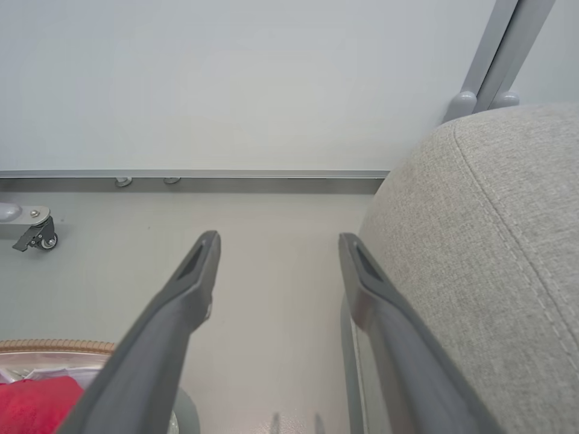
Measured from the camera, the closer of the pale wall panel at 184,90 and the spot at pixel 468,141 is the spot at pixel 468,141.
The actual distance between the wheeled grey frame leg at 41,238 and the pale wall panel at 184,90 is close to 38.4 cm.
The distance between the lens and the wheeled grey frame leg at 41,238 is 51.1 cm.
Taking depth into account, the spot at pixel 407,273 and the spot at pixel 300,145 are 37.9 cm apart.
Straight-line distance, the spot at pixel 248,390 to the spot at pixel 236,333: 8.1 cm.
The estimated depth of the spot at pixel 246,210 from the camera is 61.6 cm.
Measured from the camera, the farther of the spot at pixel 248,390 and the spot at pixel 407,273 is the spot at pixel 248,390.
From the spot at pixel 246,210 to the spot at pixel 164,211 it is 17.5 cm.
